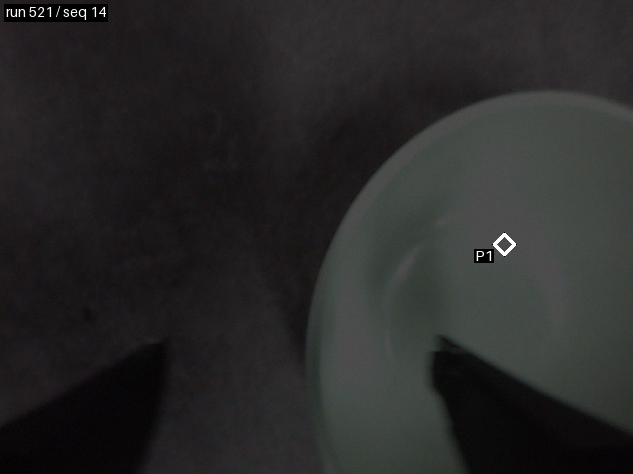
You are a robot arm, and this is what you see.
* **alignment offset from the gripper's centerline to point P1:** Right 3.0 inches, up 0.5 inches
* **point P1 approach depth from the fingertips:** 2.1 inches
